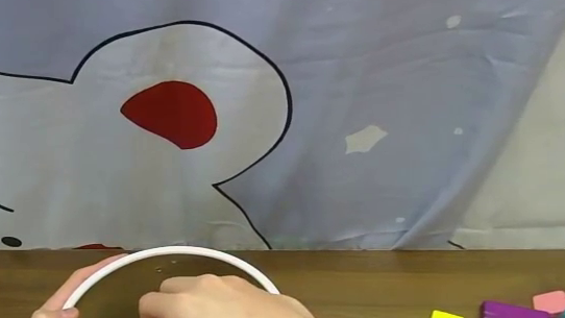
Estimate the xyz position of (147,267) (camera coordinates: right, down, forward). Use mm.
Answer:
(-114, 103, 427)

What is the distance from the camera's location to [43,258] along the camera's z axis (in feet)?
2.235

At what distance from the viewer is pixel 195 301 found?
0.324 m

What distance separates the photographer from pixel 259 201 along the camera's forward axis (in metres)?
0.631

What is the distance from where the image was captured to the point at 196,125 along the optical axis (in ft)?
1.808

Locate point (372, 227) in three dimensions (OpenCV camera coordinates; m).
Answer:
(0.109, 0.097, 0.688)

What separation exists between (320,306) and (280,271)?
7.6 centimetres

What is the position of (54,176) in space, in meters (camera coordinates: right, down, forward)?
(-0.277, 0.018, 0.596)

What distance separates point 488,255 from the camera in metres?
0.724

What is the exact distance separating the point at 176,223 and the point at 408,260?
300mm

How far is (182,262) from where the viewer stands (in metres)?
0.431

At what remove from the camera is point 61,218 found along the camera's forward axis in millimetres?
644

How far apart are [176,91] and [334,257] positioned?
33.2 centimetres

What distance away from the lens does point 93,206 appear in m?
0.633

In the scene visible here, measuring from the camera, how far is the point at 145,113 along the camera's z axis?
1.762 feet
